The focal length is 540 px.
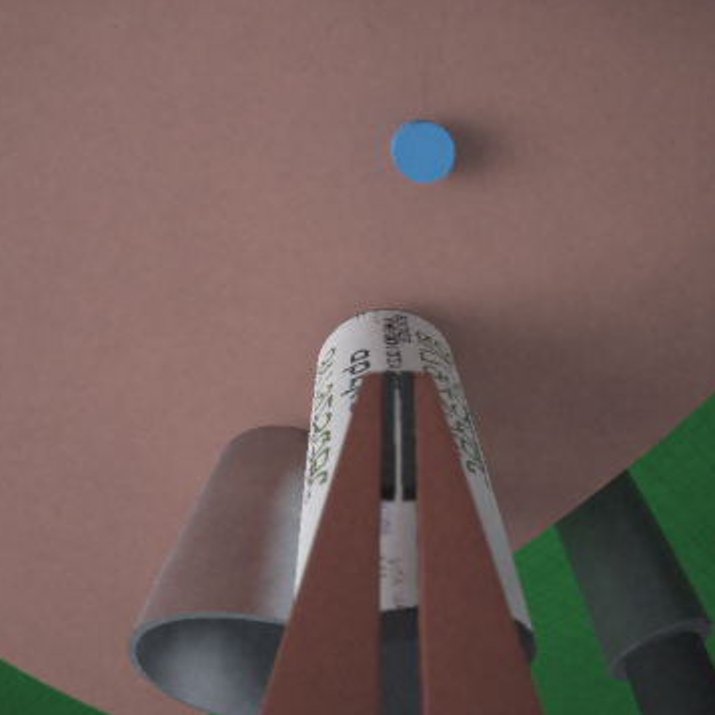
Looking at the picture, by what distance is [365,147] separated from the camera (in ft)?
0.567

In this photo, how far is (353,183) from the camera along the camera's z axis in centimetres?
17.9

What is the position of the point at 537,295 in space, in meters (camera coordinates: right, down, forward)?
(0.070, -0.023, 0.201)

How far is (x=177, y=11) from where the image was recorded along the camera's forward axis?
148 mm

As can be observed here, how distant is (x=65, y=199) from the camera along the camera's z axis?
180mm

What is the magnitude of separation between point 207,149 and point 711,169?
19.3 cm

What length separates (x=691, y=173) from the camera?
17.4 cm

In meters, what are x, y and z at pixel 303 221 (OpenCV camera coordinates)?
(-0.019, -0.048, 0.186)

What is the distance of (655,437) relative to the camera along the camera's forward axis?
0.788 ft

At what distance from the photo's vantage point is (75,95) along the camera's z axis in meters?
0.161

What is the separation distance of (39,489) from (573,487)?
283mm

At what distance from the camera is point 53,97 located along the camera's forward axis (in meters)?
0.160
